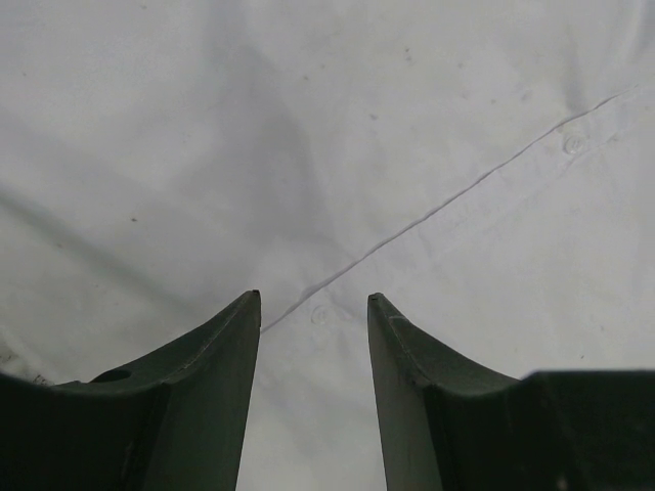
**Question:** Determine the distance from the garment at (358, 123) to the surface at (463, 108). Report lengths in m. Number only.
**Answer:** 0.059

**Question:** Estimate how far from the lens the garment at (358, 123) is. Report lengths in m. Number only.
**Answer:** 0.203

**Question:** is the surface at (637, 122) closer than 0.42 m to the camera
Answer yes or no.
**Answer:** Yes.

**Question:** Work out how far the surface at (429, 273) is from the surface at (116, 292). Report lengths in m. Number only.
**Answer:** 0.168

